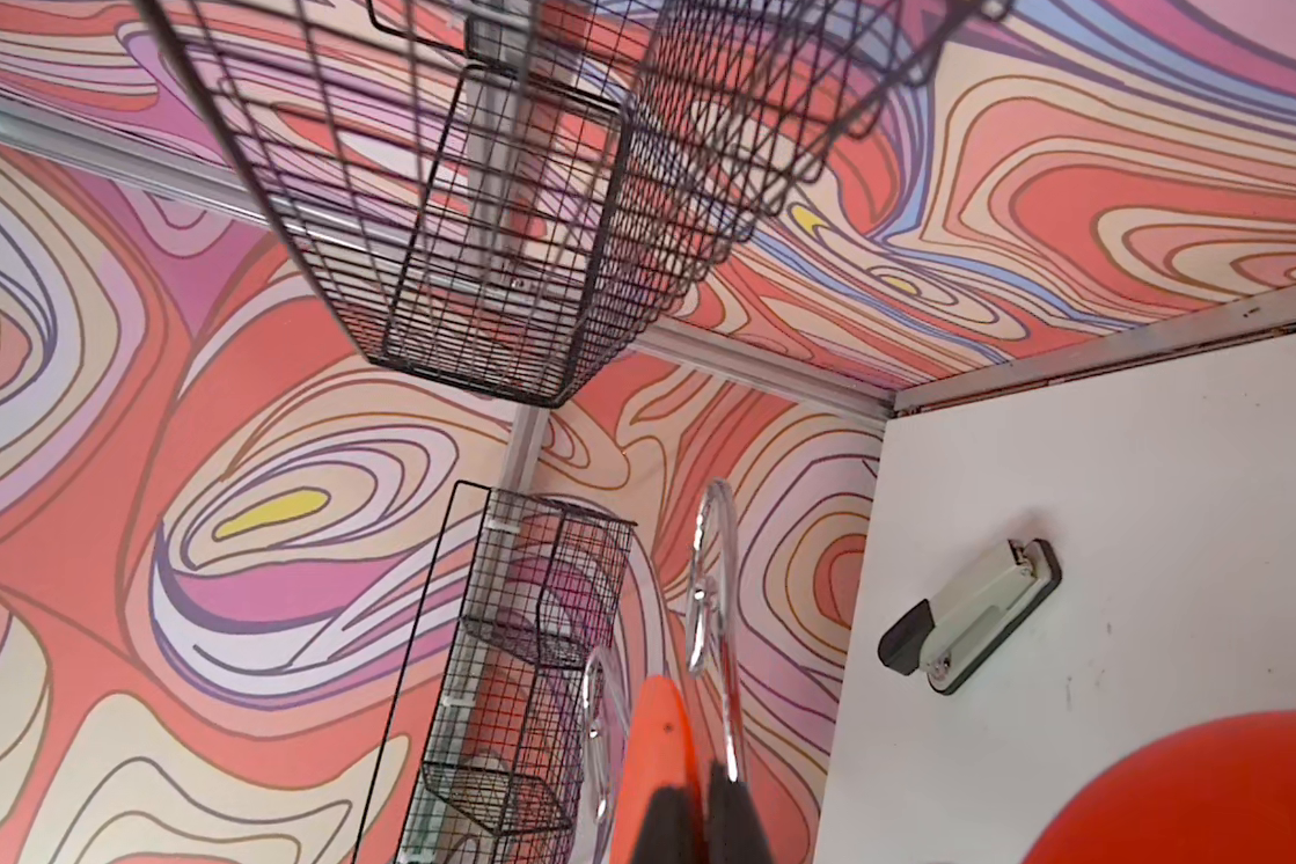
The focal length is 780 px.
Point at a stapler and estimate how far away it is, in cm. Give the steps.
Position in the image: (952, 627)
Edges: (907, 675), (1042, 539)
Size in the image = √((1042 - 907)² + (675 - 539)²) = 192 px
True size ≈ 14.5 cm
Distance = focal length · true size / size in the image = 780 · 14.5 / 192 = 58.9 cm
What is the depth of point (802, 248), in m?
0.61
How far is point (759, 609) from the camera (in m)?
0.85
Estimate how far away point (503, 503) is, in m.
0.77
